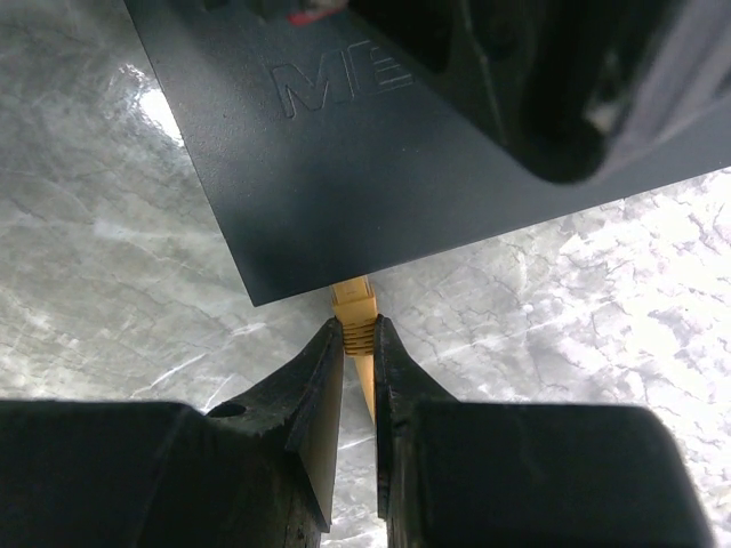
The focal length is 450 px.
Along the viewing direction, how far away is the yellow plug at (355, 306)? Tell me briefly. Estimated at 14.0 centimetres.
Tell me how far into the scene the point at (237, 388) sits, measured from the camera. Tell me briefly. Maybe 16.1 centimetres.
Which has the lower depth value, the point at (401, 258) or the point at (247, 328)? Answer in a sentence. The point at (401, 258) sits closer.
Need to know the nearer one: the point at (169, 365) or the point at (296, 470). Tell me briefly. The point at (296, 470), it seems.
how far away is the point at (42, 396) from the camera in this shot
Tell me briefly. Close to 15.2 centimetres.
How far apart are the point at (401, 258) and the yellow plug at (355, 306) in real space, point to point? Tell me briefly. Roughly 2.4 centimetres.
